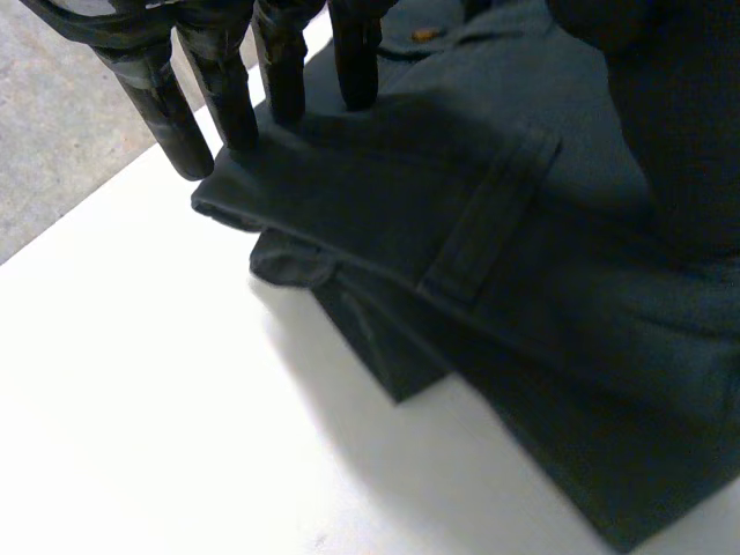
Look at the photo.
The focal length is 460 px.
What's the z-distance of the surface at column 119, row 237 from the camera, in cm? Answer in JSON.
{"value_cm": 46.0}
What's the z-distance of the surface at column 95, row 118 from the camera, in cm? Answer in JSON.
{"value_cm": 53.2}
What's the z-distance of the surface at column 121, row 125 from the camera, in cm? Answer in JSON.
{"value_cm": 54.9}
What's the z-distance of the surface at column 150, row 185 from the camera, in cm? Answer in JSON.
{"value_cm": 50.6}
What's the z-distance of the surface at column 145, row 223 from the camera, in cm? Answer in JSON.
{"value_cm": 46.1}
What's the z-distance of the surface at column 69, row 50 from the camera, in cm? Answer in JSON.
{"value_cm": 49.7}
